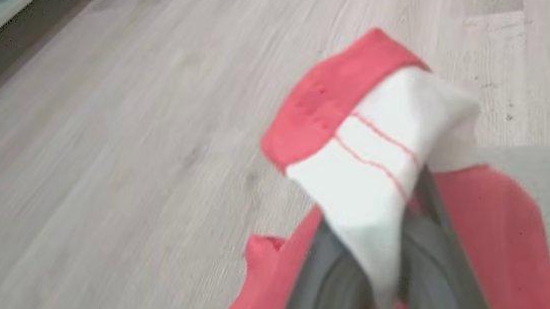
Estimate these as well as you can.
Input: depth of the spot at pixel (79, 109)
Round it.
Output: 1.39 m
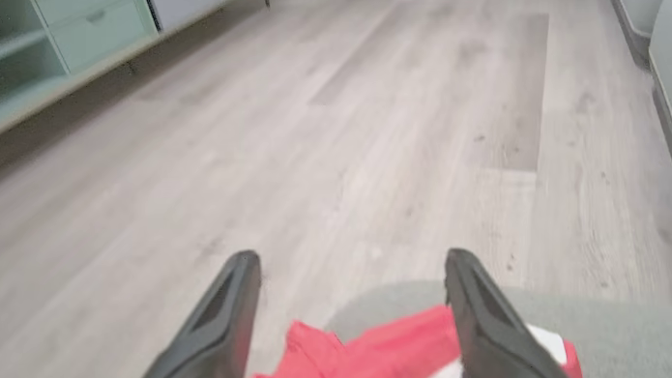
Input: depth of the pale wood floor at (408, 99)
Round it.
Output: 1.53 m
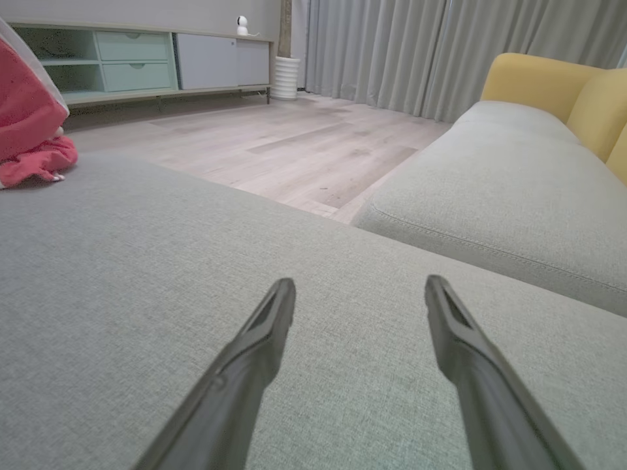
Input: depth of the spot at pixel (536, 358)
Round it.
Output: 0.19 m
